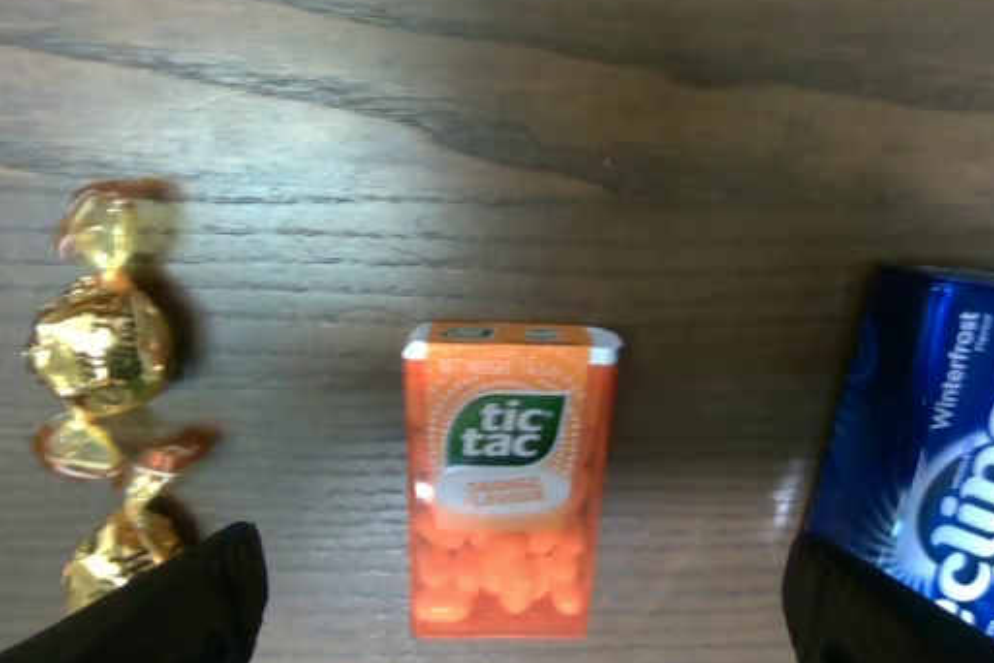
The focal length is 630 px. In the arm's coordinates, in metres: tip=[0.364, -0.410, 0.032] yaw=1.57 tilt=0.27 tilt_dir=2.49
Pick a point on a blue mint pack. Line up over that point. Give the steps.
Blue mint pack: pixel (987, 347)
Going straight down, the gripper lands at: (501, 499)
Offset right in the picture ≈ 0.083 m
Offset up in the picture ≈ 0.030 m
Picture right, in the arm's axes = (cos(yaw), sin(yaw)) = (cos(1.57), sin(1.57)) = (0.001, 1.000)
Picture up, in the arm's axes = (-sin(yaw), cos(yaw)) = (-1.000, 0.001)
Move = offset right · picture right + offset up · picture up = 0.083 · (0.001, 1.000) + 0.030 · (-1.000, 0.001) = (-0.030, 0.083) m
Target = tip + move = (0.364, -0.410) + (-0.030, 0.083) = (0.334, -0.327) m
Length of the move = √((-0.030)² + 0.083²) = 0.088 m
Lined up already (within 0.02 m)? 0.088 ≥ 0.02, so no
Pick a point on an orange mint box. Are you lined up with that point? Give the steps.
Orange mint box: pixel (510, 382)
Going straight down, the gripper lands at: (501, 499)
Offset right in the picture ≈ 0.002 m
Offset up in the picture ≈ 0.023 m
Picture right, in the arm's axes = (cos(yaw), sin(yaw)) = (cos(1.57), sin(1.57)) = (0.001, 1.000)
Picture up, in the arm's axes = (-sin(yaw), cos(yaw)) = (-1.000, 0.001)
Move = offset right · picture right + offset up · picture up = 0.002 · (0.001, 1.000) + 0.023 · (-1.000, 0.001) = (-0.023, 0.002) m
Target = tip + move = (0.364, -0.410) + (-0.023, 0.002) = (0.341, -0.408) m
Length of the move = √((-0.023)² + 0.002²) = 0.023 m
Lined up (within 0.02 m)? 0.023 ≥ 0.02, so no
